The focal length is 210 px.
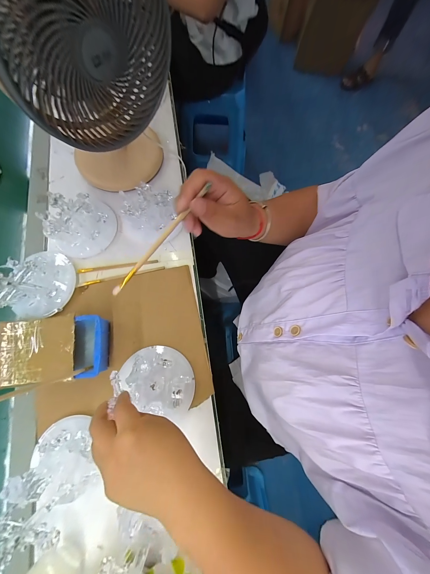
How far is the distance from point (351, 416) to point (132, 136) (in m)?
0.48

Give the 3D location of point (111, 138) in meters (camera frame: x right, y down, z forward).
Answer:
(-0.164, -0.235, 0.337)

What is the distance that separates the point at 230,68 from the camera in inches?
30.45

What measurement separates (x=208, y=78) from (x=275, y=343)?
1027mm

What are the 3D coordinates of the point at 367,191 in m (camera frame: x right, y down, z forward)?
(0.173, -0.108, 0.242)

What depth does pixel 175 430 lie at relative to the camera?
23.3 centimetres

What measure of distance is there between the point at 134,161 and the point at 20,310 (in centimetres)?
36.3

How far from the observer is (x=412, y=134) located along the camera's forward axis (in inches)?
8.44

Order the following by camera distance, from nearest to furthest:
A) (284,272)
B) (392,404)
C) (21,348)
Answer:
(392,404) → (284,272) → (21,348)

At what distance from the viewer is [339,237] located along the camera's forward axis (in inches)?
9.64

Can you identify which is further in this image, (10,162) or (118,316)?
(10,162)

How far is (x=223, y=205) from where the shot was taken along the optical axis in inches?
9.75

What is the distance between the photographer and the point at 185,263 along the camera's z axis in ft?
1.44

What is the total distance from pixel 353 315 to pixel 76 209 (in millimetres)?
439

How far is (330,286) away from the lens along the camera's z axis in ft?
0.76

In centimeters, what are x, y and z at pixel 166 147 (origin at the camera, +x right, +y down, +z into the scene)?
(-11.3, -32.8, 50.3)

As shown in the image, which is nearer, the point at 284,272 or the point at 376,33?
the point at 284,272

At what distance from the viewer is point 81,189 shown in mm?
515

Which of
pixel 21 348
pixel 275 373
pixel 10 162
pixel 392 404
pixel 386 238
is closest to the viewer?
pixel 392 404

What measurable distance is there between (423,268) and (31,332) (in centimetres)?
49.4

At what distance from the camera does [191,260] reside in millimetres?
439

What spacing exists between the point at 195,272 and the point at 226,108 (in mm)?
1024

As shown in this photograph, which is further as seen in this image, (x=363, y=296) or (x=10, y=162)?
(x=10, y=162)
